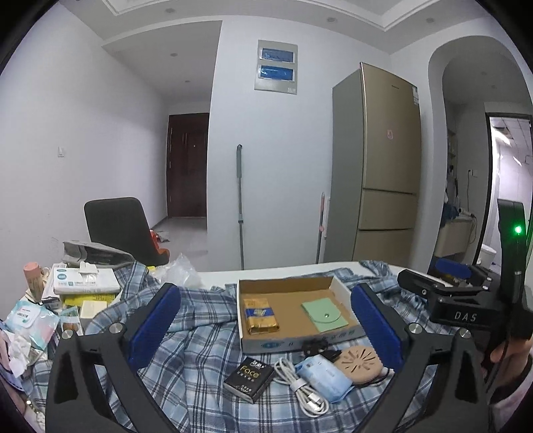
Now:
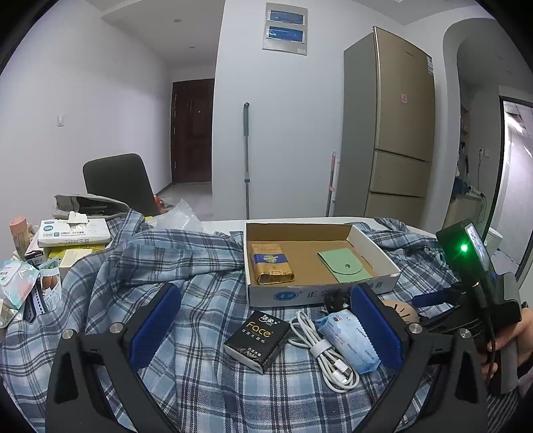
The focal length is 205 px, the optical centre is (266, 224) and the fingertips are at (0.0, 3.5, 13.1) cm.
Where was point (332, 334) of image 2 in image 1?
[306, 376]
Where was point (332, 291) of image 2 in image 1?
[308, 340]
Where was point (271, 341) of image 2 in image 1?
[259, 380]
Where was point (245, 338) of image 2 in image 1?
[239, 378]
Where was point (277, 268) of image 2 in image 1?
[265, 320]
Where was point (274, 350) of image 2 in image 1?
[261, 386]
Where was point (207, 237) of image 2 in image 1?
[205, 293]
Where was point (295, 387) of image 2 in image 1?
[277, 413]
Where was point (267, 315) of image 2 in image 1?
[256, 360]
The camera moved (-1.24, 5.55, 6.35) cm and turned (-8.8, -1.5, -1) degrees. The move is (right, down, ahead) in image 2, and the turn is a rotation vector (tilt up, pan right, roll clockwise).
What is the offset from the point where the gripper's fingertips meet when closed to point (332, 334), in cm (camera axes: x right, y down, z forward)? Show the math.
In image 1: (306, 376)
Lens distortion: noticeable, but triangulation still works here
Without the rotation = (306, 376) rotated by (8.8, 1.5, 1) degrees = (305, 333)
Shift in x = 305 - 332 = -27 px
Pixels from centre = 305 - 266 = 39 px
Depth = (focal length × move right - pixels from centre × move ahead) / shift = (205 × (-1.24) - 39 × 6.35) / (-27) = (-254.2 - 247.65) / (-27) = -501.85 / (-27) = 18.6 cm
Right of the camera ≈ 7.0 cm
Down from the camera ≈ 11.6 cm
From the fingertips = (right, down, depth) - fingertips = (7.0, 11.6, 18.6) - (0.0, 3.5, 13.1) = (7.0, 8.1, 5.5) cm
If I closed now, would that point be between the fingertips? no
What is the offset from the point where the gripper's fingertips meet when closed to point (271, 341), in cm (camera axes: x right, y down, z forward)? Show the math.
In image 1: (259, 380)
Lens distortion: too large to triangulate
Estimated depth ≈ 18.8 cm
Right of the camera ≈ 0.5 cm
Down from the camera ≈ 12.1 cm
From the fingertips = (right, down, depth) - fingertips = (0.5, 12.1, 18.8) - (0.0, 3.5, 13.1) = (0.5, 8.6, 5.7) cm
If I closed now, would that point be between the fingertips? no
